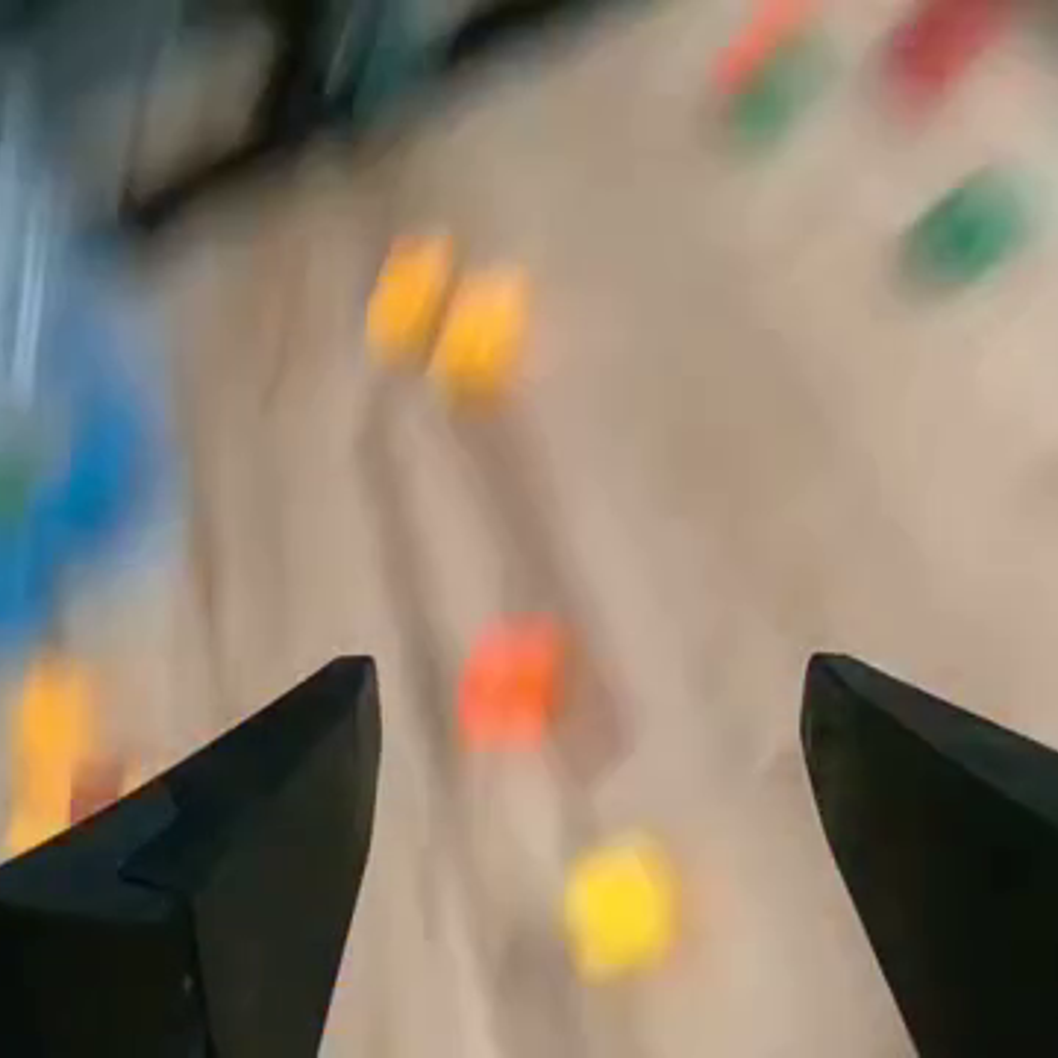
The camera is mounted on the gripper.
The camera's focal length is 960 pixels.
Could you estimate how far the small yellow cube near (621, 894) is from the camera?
about 32.4 cm
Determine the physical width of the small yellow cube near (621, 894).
about 3.8 cm
